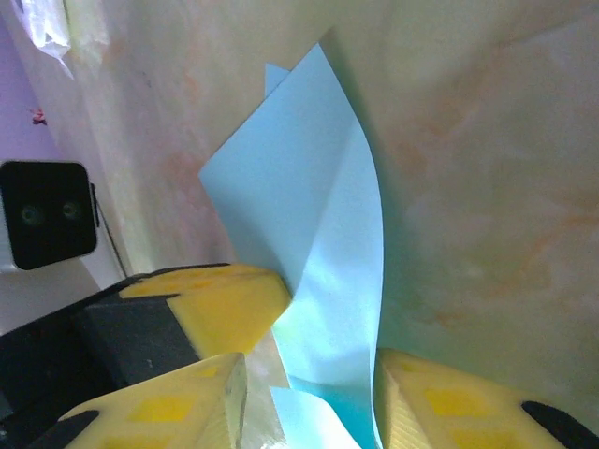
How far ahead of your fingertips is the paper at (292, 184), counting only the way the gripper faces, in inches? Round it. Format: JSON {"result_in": 2}
